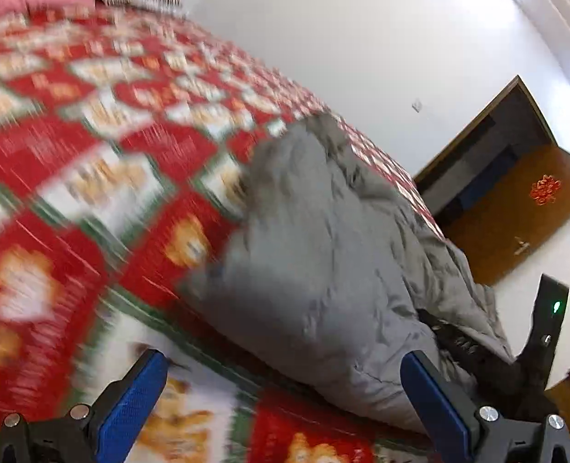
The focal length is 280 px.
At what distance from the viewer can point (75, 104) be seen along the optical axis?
7.81 inches

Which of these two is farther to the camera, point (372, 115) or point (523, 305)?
point (372, 115)

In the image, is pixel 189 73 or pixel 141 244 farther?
pixel 189 73

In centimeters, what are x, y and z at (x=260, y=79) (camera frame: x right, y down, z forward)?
(-7.0, -46.3, 76.5)

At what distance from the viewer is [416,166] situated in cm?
231.0

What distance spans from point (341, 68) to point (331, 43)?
0.753 feet

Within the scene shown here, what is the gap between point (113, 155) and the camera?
18.8cm

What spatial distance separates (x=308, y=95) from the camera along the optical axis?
1154 millimetres

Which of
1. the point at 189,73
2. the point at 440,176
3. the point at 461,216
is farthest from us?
the point at 440,176

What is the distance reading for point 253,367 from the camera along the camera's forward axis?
0.143 metres

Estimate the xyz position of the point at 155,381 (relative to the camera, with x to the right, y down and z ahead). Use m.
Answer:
(-0.047, 0.053, 0.084)

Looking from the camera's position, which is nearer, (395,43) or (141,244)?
(141,244)

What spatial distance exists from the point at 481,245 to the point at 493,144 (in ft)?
7.419

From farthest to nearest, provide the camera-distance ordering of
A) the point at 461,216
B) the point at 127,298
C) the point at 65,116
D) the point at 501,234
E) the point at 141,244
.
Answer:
the point at 461,216 → the point at 501,234 → the point at 65,116 → the point at 141,244 → the point at 127,298

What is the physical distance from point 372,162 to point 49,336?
88.9 centimetres

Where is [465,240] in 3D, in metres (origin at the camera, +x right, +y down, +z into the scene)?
(1.810, 0.029, 2.432)

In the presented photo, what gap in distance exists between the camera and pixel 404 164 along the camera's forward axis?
2.316 meters

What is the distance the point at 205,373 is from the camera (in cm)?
12.4

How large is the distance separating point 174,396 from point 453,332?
0.211m

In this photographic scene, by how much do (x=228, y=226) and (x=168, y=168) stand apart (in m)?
0.074

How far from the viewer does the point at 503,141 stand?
3.217 m

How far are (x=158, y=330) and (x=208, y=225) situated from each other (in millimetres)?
93

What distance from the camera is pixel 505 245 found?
1927mm
